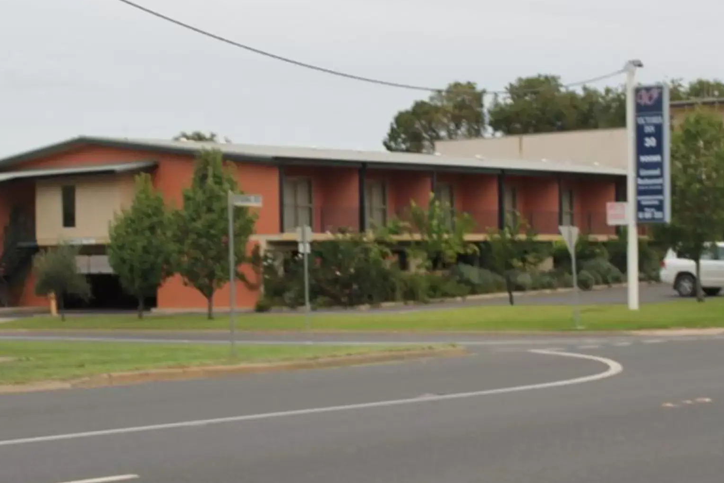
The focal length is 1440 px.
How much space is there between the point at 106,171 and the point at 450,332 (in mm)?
21960

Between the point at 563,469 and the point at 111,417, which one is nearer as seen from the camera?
the point at 563,469

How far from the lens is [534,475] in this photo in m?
11.0

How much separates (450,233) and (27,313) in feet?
51.7

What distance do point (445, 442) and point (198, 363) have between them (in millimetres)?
8477

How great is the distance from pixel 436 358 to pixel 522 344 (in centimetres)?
519

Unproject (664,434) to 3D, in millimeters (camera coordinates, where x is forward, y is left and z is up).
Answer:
(13249, -2803, -1784)

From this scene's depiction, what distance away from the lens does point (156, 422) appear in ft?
47.2

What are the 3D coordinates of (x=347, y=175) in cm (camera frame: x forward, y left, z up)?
(5567, 56, 253)

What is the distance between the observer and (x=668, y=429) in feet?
44.5

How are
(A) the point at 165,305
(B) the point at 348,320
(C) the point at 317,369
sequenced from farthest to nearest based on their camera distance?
1. (A) the point at 165,305
2. (B) the point at 348,320
3. (C) the point at 317,369

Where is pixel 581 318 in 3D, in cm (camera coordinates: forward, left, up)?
(3505, -535, -187)

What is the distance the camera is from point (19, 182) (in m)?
56.4

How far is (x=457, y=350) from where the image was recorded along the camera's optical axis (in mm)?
24678

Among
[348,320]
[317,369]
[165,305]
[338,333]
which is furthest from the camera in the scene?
[165,305]

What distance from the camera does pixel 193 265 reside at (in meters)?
42.9

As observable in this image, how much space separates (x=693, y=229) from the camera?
4140 cm

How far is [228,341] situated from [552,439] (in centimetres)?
1983

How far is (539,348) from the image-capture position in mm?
26370

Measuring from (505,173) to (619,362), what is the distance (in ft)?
129

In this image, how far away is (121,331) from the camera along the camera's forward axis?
128 feet

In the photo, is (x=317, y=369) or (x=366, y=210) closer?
(x=317, y=369)
